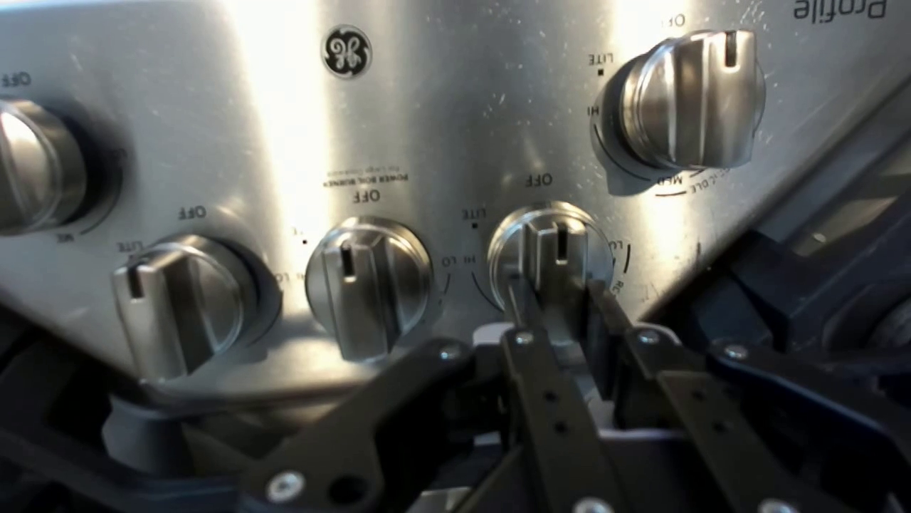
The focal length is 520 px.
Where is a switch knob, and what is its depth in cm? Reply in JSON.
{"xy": [368, 268], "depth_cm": 15.3}
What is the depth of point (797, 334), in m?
0.172
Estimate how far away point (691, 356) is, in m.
0.120
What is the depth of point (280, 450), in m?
0.090
